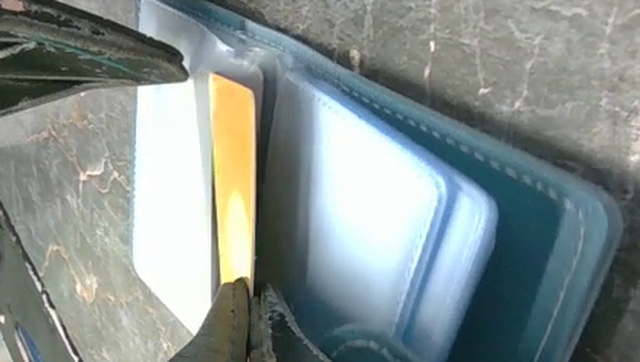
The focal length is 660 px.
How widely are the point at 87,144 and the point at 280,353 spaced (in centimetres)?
20.5

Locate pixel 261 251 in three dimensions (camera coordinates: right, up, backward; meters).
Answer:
(-0.014, -0.016, -0.153)

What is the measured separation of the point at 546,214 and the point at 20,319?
1.362ft

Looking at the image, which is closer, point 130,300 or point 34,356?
point 130,300

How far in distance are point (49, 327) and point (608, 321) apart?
351 mm

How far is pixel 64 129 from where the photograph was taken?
0.974ft

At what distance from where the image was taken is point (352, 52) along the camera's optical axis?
0.138 m

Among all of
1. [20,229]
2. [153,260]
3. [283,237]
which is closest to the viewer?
[283,237]

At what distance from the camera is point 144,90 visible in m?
0.205

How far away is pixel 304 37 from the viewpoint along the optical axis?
0.492 feet

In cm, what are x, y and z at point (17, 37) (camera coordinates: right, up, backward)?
(-7.0, 3.3, -14.8)

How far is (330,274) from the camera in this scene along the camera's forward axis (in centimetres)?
13.2

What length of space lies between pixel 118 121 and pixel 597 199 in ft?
0.617

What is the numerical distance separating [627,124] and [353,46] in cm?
5.8

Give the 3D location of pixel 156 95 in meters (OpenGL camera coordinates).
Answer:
(-0.050, 0.026, -0.198)

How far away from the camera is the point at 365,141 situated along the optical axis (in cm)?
12.2

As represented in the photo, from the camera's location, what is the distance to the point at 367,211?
0.402 feet

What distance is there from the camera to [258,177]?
15.1 centimetres

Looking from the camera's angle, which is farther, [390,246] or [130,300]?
[130,300]

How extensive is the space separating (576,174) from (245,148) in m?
0.065

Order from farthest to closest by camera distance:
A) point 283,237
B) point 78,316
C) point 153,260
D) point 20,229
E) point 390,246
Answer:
point 20,229 > point 78,316 > point 153,260 > point 283,237 > point 390,246

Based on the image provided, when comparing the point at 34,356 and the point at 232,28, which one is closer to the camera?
the point at 232,28

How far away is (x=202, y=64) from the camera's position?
6.72 inches
